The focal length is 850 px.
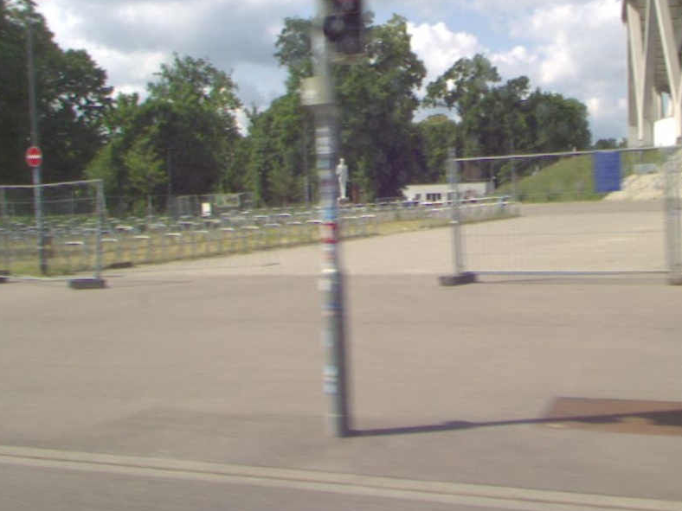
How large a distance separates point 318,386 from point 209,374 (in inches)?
53.1

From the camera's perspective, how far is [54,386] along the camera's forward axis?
8.33m

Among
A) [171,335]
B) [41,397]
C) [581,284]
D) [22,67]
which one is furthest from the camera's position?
[22,67]

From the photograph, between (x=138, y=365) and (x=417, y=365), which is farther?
(x=138, y=365)

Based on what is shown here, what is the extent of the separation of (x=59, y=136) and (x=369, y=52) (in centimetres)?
7491

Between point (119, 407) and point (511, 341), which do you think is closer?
point (119, 407)

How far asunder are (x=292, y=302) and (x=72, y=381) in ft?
16.6

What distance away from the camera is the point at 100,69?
79.2 m

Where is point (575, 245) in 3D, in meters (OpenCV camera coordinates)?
(5.98, -0.23, 21.13)

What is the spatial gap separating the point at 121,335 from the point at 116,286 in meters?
6.07

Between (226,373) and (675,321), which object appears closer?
(226,373)

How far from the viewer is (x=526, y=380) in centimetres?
730

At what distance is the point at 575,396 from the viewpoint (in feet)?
22.0

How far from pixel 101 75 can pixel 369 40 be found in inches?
3069

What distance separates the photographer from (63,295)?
15807 mm

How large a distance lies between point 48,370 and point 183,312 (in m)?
3.73

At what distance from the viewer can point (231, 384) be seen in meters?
7.97

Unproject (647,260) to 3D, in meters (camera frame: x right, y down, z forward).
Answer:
(6.12, 0.10, 16.49)

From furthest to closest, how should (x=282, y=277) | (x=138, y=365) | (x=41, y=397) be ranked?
(x=282, y=277) → (x=138, y=365) → (x=41, y=397)

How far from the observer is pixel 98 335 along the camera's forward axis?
36.6 feet

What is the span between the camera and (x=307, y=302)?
1317 centimetres

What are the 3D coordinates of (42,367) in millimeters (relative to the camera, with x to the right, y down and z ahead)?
(-3122, 1136, 9238)

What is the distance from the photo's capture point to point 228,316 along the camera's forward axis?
40.0 feet
